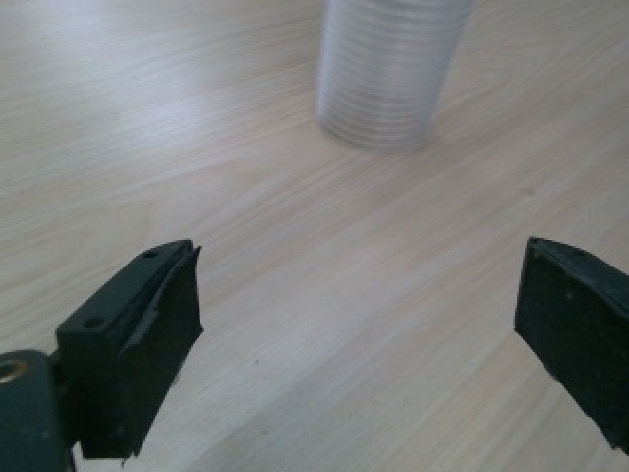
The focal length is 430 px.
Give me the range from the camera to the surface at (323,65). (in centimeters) 22.8cm
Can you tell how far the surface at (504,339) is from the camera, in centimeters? 17.5cm
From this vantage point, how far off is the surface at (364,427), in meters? 0.146m
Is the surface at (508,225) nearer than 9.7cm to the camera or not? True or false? false
